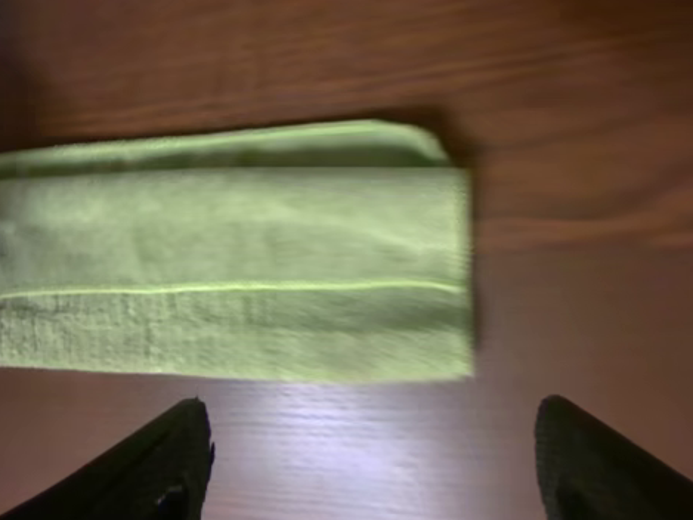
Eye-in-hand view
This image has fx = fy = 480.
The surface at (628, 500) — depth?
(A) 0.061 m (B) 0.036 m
(A)
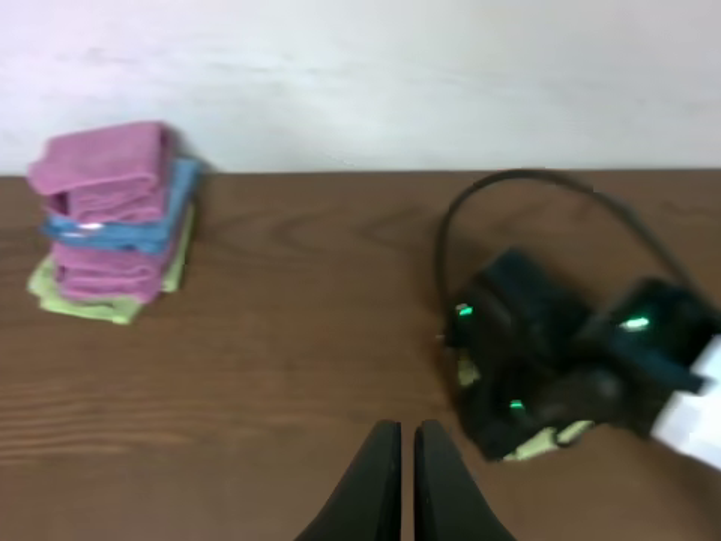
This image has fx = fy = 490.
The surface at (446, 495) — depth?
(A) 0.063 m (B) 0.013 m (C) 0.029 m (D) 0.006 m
(A)
